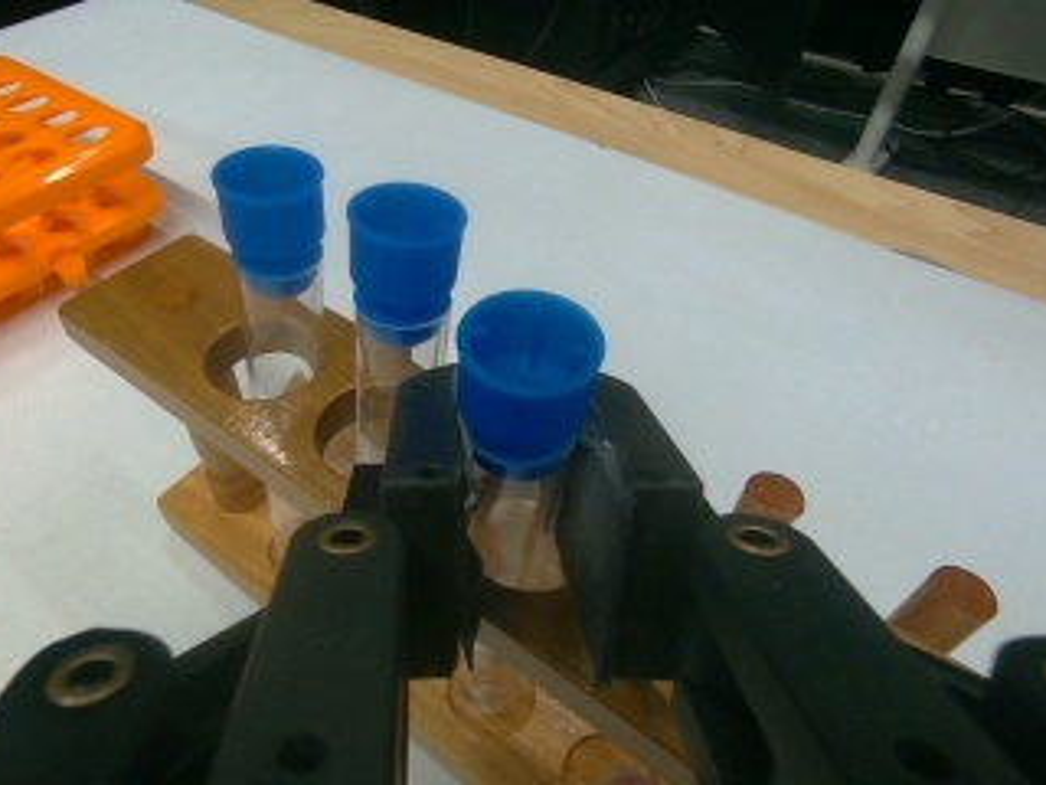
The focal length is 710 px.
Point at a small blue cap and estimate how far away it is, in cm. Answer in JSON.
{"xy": [266, 178], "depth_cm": 10.5}
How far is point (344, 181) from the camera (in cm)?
33.7
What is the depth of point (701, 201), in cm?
32.2
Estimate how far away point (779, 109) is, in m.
1.734
